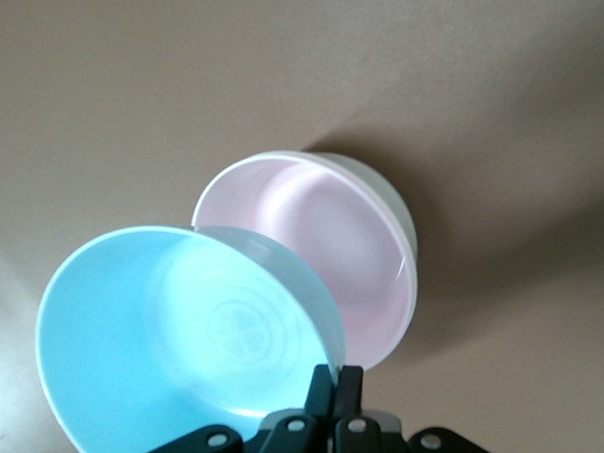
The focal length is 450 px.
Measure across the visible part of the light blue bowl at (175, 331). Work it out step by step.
Actual size ≈ 10.9 cm
Edges: (38, 368), (331, 299)
Size in the image = √((331 − 38)² + (368 − 299)²) = 301 px
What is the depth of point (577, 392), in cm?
24.2
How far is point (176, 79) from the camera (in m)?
0.259
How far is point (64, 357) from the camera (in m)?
0.166
